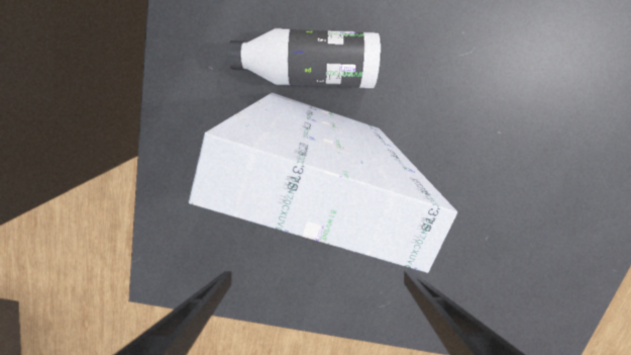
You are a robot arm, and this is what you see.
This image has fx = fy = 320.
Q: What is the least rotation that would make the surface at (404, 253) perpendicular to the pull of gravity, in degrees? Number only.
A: 0
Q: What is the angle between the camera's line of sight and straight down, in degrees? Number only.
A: 20
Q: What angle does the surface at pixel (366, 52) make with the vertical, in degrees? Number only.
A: 73
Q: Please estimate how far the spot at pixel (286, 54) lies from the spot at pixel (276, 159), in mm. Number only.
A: 187
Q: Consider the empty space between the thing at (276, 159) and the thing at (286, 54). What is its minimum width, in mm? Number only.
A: 14
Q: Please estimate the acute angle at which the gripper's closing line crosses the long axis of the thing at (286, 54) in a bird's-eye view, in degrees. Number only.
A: 2
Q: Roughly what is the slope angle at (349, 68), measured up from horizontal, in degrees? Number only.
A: 17
